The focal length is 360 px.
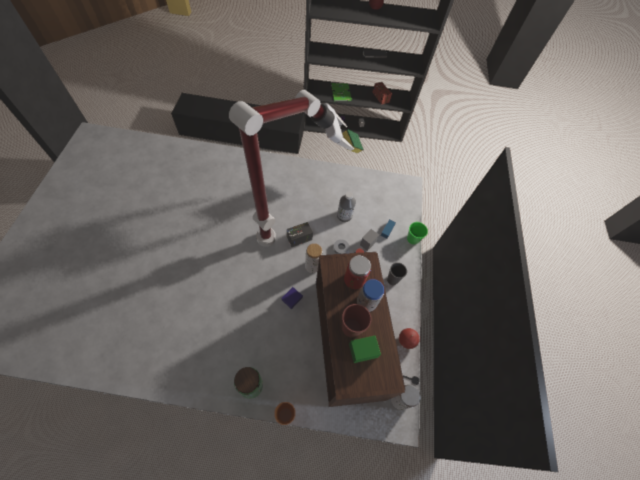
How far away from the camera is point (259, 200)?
1.224 meters

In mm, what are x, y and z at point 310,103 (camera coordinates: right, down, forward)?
(-31, -442, 1169)

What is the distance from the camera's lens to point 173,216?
5.022ft

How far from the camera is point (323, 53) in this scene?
88.94 inches

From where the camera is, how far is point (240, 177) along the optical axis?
5.430 ft

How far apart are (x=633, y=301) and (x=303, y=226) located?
7.021 feet

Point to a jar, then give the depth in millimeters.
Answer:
(248, 382), 1102 millimeters

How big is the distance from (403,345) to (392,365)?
0.249 meters

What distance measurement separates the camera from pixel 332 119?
128.5 centimetres

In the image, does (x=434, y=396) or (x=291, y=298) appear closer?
(x=291, y=298)

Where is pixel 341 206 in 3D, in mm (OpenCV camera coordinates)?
(89, -138, 1490)

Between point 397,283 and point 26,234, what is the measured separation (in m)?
1.496

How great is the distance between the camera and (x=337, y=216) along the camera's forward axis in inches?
62.05

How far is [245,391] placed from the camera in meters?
1.089

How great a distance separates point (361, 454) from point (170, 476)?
2.853 feet

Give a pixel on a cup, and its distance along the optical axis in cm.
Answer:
(284, 413), 118.8 cm

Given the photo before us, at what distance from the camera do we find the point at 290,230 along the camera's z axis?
146.2 centimetres

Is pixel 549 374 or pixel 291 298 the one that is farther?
pixel 549 374
